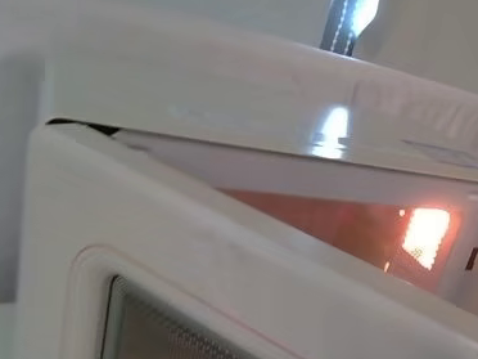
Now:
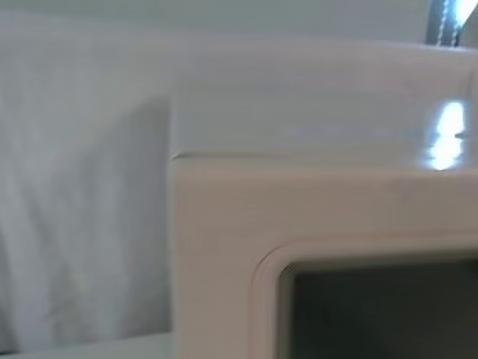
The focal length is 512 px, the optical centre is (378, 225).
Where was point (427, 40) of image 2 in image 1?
[322, 44]
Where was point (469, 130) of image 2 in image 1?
[351, 136]
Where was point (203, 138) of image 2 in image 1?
[83, 106]
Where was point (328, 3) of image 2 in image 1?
out of view
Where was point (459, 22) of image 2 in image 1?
[354, 32]
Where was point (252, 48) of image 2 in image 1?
[142, 21]
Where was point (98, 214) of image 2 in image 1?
out of view
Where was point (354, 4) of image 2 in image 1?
out of view
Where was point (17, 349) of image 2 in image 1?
out of view
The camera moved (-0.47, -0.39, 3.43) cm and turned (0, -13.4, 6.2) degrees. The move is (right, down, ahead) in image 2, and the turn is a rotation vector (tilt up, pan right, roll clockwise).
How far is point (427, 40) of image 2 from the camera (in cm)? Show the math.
Match in image 1: (322, 44)
Lens distortion: small
Corrected for the turn = (322, 44) rotated by (0, 13.4, -6.2) degrees = (423, 45)
Parallax in y = 45 - 40 = 5 px, too small to triangulate
Depth by eye: about 87.3 cm
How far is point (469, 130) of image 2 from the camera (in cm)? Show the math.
Match in image 1: (351, 136)
Lens distortion: small
Corrected for the turn = (351, 136) rotated by (0, 13.4, -6.2) degrees = (462, 132)
Parallax in x = 462 - 469 = -7 px, too small to triangulate
Depth by eye: about 40.7 cm
